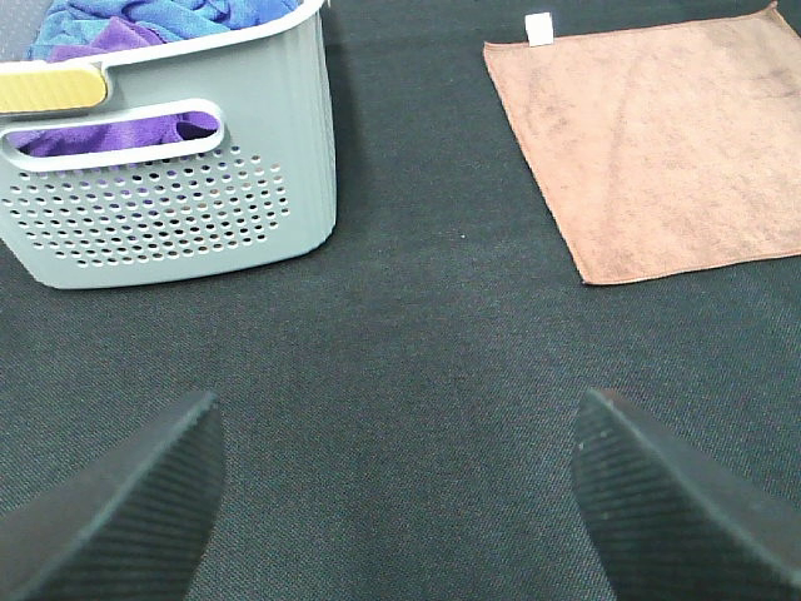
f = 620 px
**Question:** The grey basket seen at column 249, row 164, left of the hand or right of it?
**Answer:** left

